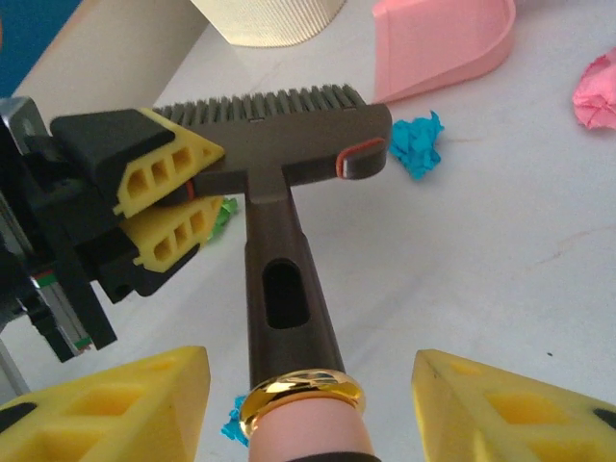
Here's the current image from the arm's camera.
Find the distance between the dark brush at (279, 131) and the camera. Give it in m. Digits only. 0.189
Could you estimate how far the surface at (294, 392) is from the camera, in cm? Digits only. 7.8
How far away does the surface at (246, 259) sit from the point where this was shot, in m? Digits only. 0.122
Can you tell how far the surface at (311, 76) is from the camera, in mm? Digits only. 420
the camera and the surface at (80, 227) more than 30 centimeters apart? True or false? false
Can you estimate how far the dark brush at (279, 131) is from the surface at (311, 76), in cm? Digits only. 26.2
